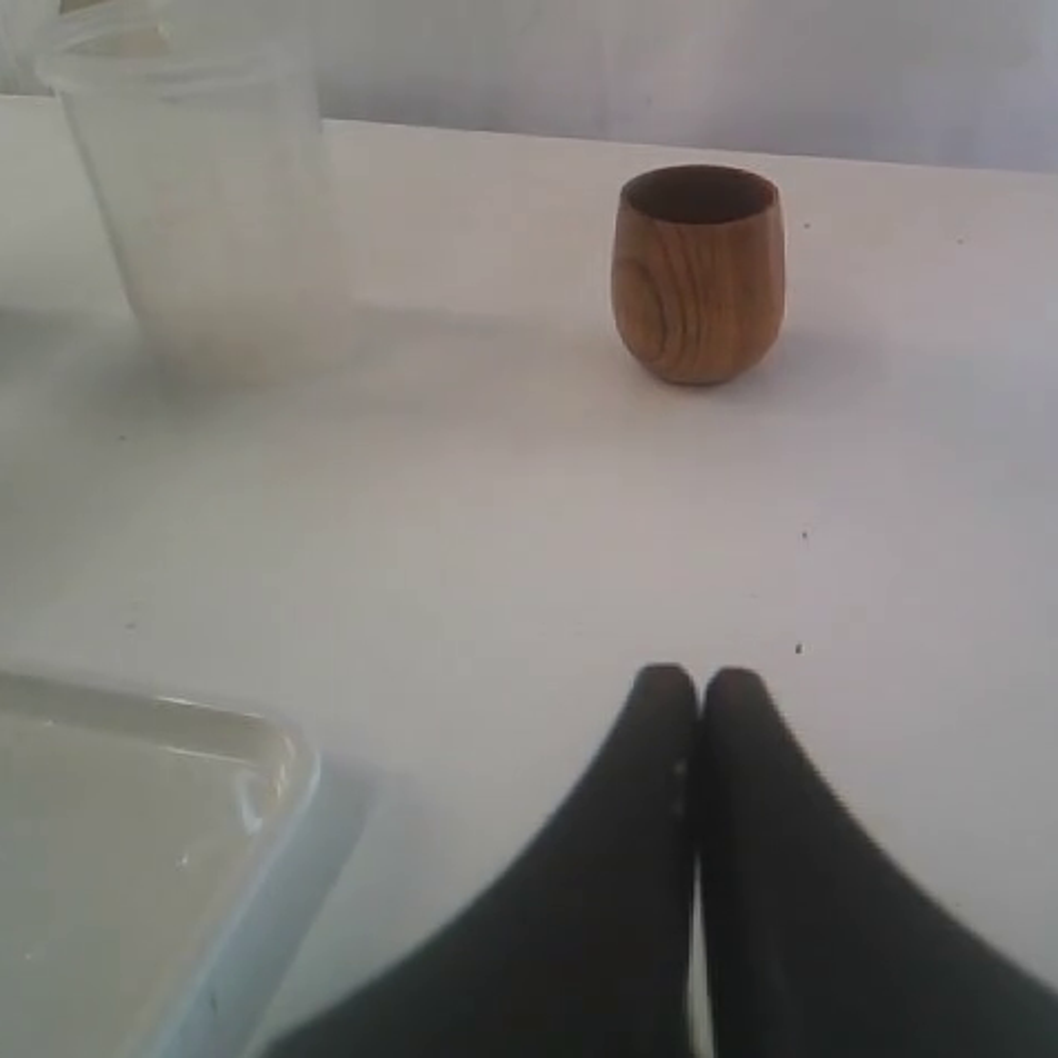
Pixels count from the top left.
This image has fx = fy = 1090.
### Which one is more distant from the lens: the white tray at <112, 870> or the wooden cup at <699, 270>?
the wooden cup

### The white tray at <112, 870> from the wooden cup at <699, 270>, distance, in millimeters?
306 mm

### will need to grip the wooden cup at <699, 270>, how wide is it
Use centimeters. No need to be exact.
8 cm

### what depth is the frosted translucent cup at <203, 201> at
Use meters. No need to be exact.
0.47 m

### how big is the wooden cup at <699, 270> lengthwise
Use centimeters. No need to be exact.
11 cm

